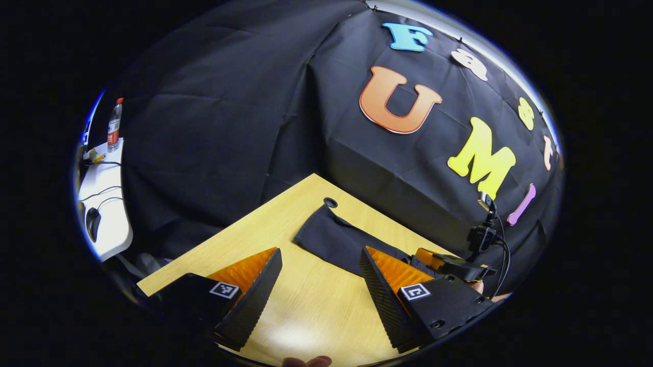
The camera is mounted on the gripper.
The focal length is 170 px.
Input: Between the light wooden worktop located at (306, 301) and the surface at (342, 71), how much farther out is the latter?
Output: 30.0 cm more distance.
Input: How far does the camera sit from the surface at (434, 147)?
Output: The depth is 50.1 cm.
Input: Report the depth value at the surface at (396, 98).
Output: It's 49.9 cm away.
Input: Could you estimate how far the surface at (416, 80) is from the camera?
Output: Maybe 44.2 cm.
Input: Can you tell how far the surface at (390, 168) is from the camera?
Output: Around 58.1 cm.
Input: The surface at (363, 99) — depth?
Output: 54.1 cm.
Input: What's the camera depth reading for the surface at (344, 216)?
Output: Looks like 49.1 cm.
